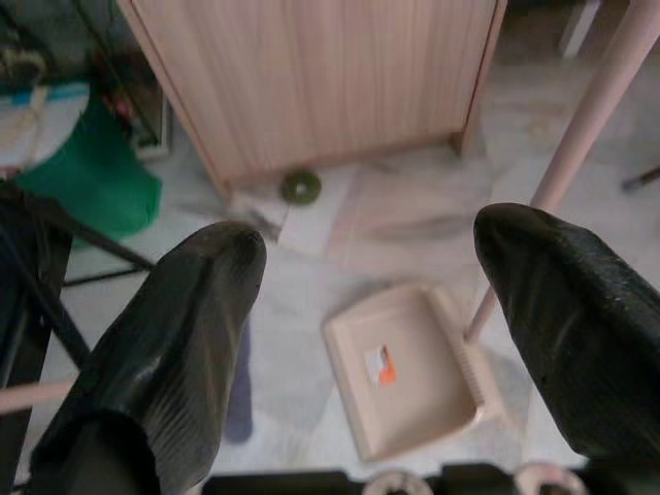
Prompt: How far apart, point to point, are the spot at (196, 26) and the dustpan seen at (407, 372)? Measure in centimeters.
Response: 66.4 cm

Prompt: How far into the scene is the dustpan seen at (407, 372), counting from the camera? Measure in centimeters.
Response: 74.6 cm

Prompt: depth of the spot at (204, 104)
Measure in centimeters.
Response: 74.3 cm

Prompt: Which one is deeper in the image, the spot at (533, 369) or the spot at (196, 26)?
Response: The spot at (196, 26)

